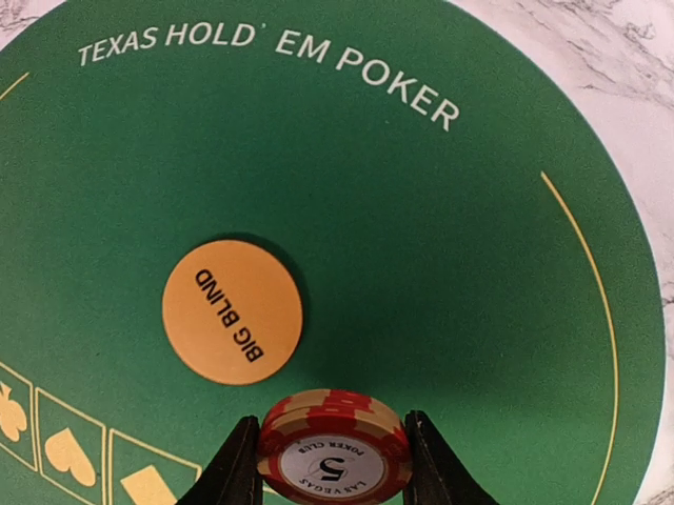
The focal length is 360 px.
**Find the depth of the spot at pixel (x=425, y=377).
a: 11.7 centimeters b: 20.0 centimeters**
a: 11.7 centimeters

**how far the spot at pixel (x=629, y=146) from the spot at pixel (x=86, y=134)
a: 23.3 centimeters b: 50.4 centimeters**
a: 23.3 centimeters

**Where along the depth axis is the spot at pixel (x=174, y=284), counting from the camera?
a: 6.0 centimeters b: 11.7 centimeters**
b: 11.7 centimeters

